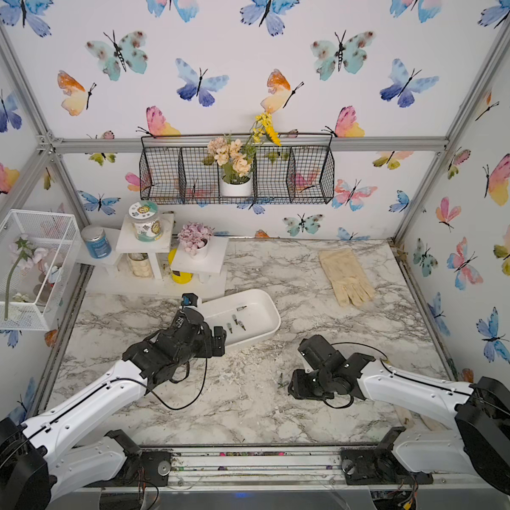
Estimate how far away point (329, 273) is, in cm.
112.8
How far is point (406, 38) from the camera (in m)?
0.780
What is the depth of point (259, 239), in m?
1.253
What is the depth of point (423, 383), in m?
0.521
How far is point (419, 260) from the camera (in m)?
1.147
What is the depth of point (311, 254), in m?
1.191
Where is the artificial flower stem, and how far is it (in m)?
(26, 255), 0.763 m
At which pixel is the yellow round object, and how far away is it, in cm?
(181, 278), 105.6 cm
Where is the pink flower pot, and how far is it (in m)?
(194, 237), 0.883 m
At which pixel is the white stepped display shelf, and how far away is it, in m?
(135, 268), 1.071 m
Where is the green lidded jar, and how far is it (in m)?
(147, 227), 0.866 m
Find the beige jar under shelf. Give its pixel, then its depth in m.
(139, 262), 1.049 m
